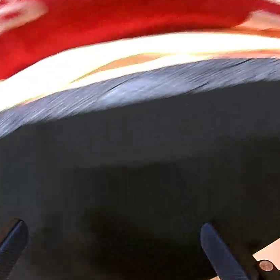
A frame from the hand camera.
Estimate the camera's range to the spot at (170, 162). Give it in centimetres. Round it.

14 centimetres

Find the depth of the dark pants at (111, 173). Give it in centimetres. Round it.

14 centimetres

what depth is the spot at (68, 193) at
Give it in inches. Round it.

5 inches

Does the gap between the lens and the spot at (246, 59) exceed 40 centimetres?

no

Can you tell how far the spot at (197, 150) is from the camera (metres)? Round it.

0.14 metres

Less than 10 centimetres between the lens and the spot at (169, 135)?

no

